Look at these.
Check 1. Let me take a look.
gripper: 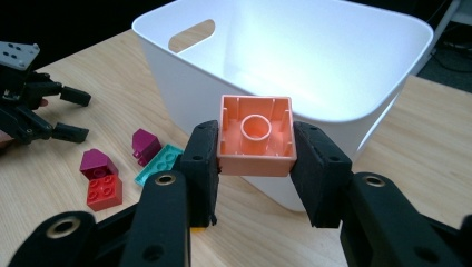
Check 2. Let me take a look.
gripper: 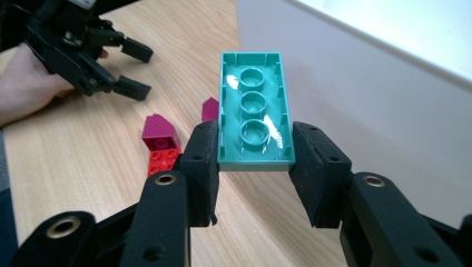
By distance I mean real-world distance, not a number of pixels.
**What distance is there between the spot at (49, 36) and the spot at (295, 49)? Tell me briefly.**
They're about 25.2 centimetres apart.

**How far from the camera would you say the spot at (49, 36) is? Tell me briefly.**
Depth: 24.9 centimetres.

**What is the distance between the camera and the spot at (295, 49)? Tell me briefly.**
About 16.7 centimetres.

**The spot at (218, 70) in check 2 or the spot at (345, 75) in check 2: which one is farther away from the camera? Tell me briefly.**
The spot at (218, 70) in check 2, I'd say.

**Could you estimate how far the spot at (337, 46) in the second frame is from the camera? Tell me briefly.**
It's roughly 13.5 centimetres from the lens.

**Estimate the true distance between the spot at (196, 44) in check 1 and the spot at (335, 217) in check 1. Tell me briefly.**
Straight line: 31.8 centimetres.

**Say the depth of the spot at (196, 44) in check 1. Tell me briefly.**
It's about 34.3 centimetres away.

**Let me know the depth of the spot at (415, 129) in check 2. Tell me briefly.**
That's 12.3 centimetres.

